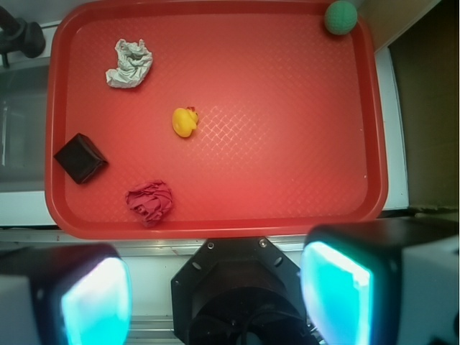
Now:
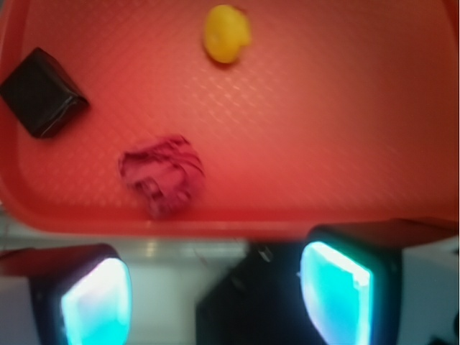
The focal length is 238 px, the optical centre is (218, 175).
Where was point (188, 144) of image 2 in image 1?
[165, 184]
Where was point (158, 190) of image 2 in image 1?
[145, 211]
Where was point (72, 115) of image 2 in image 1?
[99, 170]
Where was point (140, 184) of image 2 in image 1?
[136, 208]
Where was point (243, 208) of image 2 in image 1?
[199, 221]
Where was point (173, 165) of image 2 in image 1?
[154, 197]
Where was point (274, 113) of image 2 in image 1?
[216, 164]
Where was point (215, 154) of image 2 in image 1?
[182, 189]
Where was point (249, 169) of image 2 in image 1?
[202, 197]
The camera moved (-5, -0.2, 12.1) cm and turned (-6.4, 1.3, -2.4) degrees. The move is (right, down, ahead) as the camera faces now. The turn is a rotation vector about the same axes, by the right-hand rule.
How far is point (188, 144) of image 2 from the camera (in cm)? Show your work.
Match in image 1: (165, 184)
Lens distortion: small
With the camera's turn undone = (165, 184) rotated by (6.4, -1.3, 2.4) degrees = (159, 155)
Shift in x = 159 − 188 = -29 px
Pixels from centre = 159 − 218 = -59 px
Depth = (focal length × move right − pixels from centre × move ahead) ÷ shift = (238 × (-5) − (-59) × 12.1) ÷ (-29) = (-1190 − (-713.9)) ÷ (-29) = -476.1 ÷ (-29) = 16.4 cm
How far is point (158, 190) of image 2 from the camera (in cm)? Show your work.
Match in image 1: (145, 211)
Lens distortion: small
With the camera's turn undone = (145, 211) rotated by (6.4, -1.3, 2.4) degrees = (139, 181)
Shift in x = 139 − 158 = -19 px
Pixels from centre = 139 − 218 = -79 px
Depth = (focal length × move right − pixels from centre × move ahead) ÷ shift = (238 × (-5) − (-79) × 12.1) ÷ (-19) = (-1190 − (-955.9)) ÷ (-19) = -234.1 ÷ (-19) = 12.3 cm
